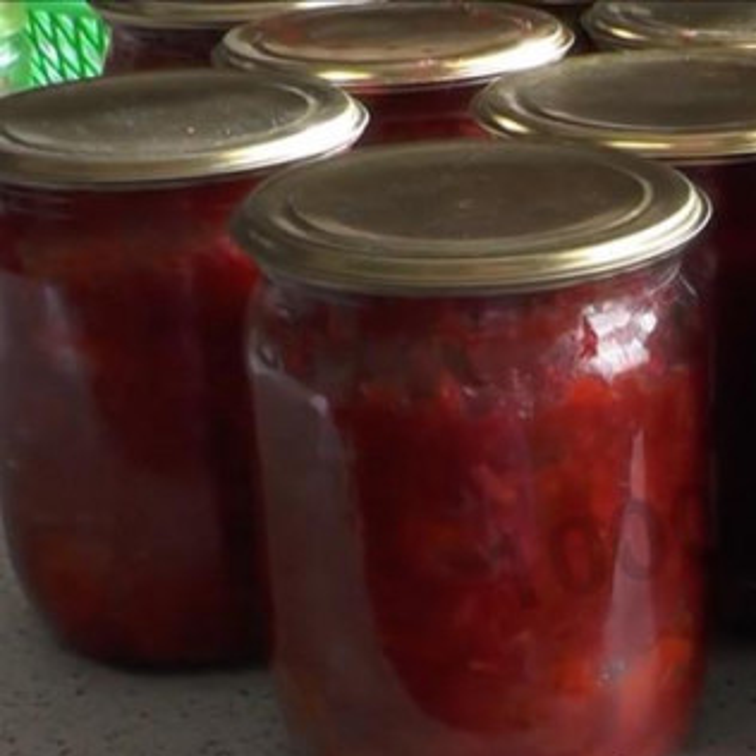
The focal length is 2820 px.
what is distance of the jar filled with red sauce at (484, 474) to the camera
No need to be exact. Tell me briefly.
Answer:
About 52 cm.
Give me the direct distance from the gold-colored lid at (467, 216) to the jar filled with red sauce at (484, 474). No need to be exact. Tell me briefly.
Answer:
Estimated: 5 cm.
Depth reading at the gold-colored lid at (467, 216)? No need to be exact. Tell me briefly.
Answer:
Around 53 cm.
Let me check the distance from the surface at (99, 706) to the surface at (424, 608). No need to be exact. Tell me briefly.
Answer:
Around 11 cm, point to point.
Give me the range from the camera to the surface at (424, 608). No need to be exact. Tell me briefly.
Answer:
Depth: 53 cm.
